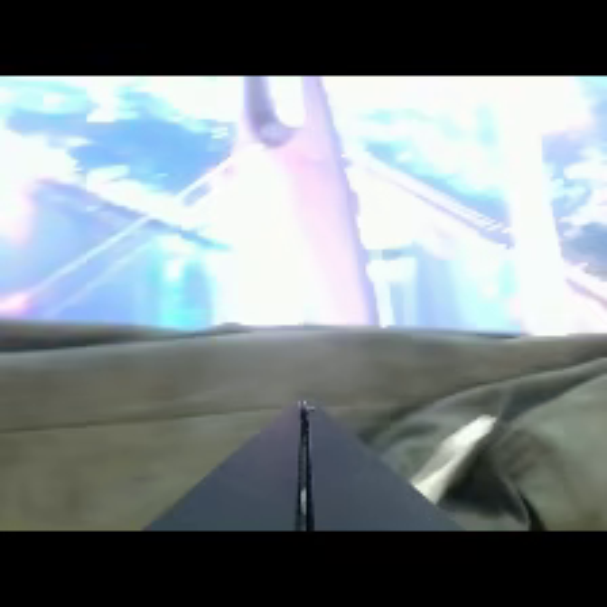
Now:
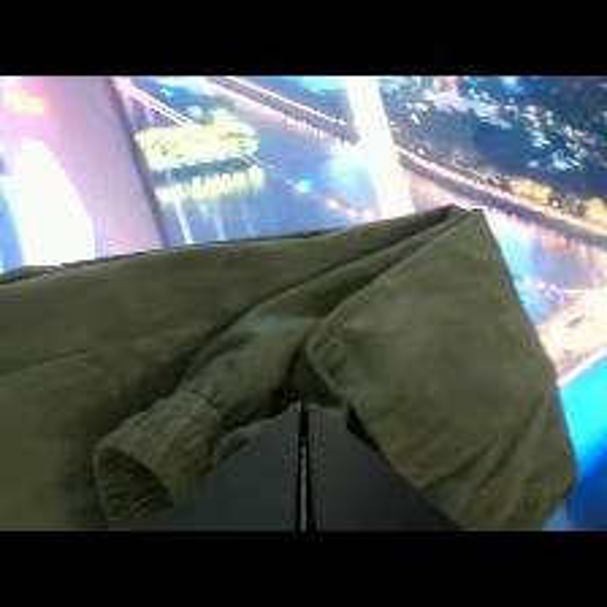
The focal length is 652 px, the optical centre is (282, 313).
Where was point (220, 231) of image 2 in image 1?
[416, 314]
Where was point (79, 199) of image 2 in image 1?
[291, 261]
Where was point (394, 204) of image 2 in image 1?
[597, 317]
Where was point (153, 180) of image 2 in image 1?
[361, 254]
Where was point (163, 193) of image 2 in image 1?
[368, 268]
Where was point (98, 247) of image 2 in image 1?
[300, 309]
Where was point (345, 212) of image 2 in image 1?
[544, 317]
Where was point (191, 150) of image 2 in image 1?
[401, 231]
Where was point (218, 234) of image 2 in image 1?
[412, 316]
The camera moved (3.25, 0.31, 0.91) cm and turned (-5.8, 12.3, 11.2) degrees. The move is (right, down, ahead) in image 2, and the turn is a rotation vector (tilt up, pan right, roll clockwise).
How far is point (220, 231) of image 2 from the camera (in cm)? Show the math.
Match in image 1: (416, 314)
Lens distortion: small
Corrected for the turn = (416, 314) rotated by (5.8, -12.3, -11.2) degrees = (267, 236)
Parallax in x = 267 - 220 = 47 px
Pixels from centre = 267 - 282 = -15 px
Depth = (focal length * move right - pixels from centre * move ahead) / parallax = (652 * 3.25 - (-15) * 0.91) / 47 = (2119 - (-13.65)) / 47 = 2132.65 / 47 = 45.4 cm
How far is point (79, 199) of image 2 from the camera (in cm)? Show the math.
Match in image 1: (291, 261)
Lens distortion: small
Corrected for the turn = (291, 261) rotated by (5.8, -12.3, -11.2) degrees = (132, 205)
Parallax in x = 132 - 79 = 53 px
Pixels from centre = 132 - 282 = -150 px
Depth = (focal length * move right - pixels from centre * move ahead) / parallax = (652 * 3.25 - (-150) * 0.91) / 53 = (2119 - (-136.5)) / 53 = 2255.5 / 53 = 42.6 cm
